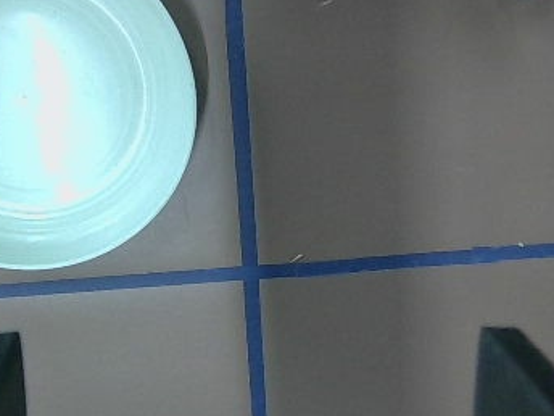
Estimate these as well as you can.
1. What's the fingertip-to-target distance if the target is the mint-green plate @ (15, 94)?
11.8 inches.
